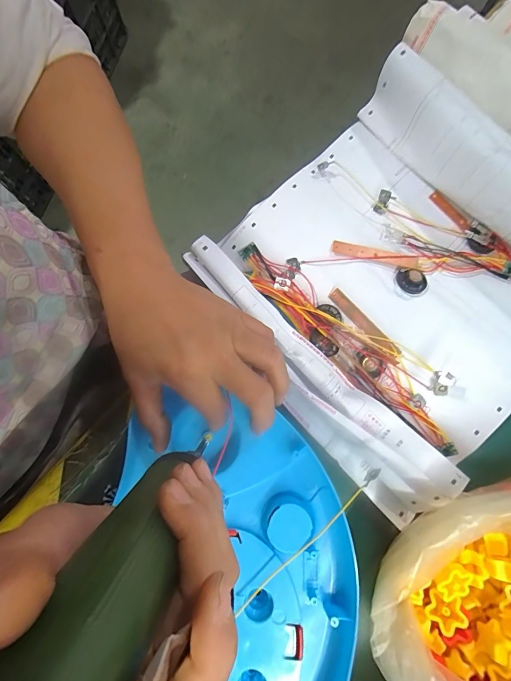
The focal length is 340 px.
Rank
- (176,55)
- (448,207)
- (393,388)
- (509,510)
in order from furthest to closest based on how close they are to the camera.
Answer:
(176,55) → (448,207) → (393,388) → (509,510)

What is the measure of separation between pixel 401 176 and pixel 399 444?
25.5 cm

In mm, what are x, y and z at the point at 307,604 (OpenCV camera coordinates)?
(38, 192, 246)

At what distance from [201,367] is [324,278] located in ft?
0.498

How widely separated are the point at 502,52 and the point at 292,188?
220 mm

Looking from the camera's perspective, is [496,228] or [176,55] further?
[176,55]

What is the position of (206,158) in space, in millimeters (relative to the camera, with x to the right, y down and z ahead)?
(-171, -639, 1187)

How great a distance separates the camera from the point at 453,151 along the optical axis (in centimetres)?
29.9

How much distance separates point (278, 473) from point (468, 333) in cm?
20.7

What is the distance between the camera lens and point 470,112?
0.906 feet

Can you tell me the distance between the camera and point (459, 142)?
292mm

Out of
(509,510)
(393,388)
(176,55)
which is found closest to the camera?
(509,510)

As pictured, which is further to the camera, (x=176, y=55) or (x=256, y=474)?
(x=176, y=55)

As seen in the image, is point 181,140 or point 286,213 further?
point 181,140

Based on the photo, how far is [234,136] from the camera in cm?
117.4

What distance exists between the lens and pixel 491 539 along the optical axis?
0.802ft

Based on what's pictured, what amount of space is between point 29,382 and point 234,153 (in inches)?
45.87

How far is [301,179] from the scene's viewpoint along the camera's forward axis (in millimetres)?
327

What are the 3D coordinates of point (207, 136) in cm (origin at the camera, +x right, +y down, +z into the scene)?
(-16.9, -71.6, 118.6)

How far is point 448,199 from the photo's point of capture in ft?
1.063

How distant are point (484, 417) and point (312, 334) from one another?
0.160 metres

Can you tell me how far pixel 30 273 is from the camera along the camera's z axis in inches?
7.57

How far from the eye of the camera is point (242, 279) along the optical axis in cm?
27.8
